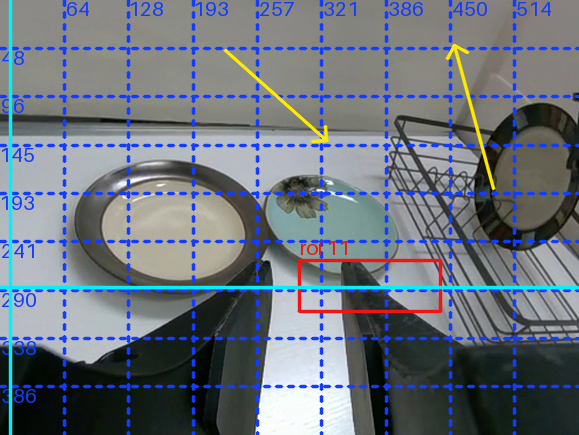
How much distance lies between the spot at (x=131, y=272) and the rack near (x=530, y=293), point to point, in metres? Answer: 0.58
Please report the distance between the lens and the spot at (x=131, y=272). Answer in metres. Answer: 0.50
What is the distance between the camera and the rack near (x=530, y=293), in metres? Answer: 0.69
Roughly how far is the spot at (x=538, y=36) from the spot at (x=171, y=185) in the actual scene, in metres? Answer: 0.76
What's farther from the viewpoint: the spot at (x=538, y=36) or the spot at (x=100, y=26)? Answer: spot at (x=538, y=36)
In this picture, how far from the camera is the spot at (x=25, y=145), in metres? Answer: 0.63
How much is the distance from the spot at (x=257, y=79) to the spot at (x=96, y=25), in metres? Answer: 0.25
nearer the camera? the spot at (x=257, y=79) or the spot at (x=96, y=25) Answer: spot at (x=96, y=25)
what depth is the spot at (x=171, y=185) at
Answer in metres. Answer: 0.62
